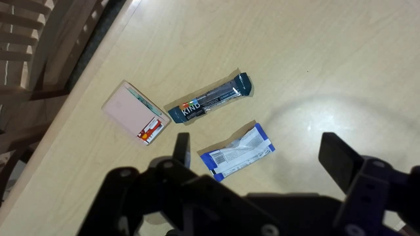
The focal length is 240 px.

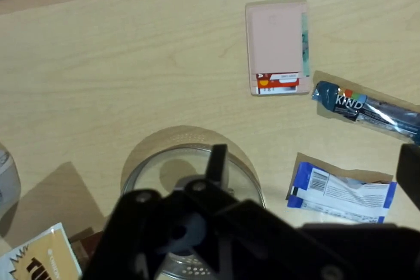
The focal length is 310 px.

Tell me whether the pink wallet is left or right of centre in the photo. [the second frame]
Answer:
right
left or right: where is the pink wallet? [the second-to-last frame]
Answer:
left
